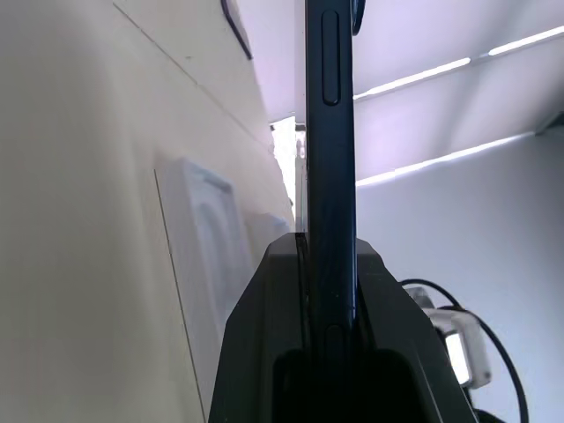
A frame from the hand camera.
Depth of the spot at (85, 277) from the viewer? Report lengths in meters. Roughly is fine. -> 0.15 m
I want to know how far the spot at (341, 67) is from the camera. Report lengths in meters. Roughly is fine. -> 0.07 m
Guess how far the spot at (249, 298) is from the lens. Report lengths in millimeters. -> 70 mm
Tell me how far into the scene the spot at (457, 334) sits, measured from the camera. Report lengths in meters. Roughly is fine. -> 0.22 m
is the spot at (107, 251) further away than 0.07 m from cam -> Yes
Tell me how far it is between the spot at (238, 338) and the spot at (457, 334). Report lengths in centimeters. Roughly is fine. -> 21 cm
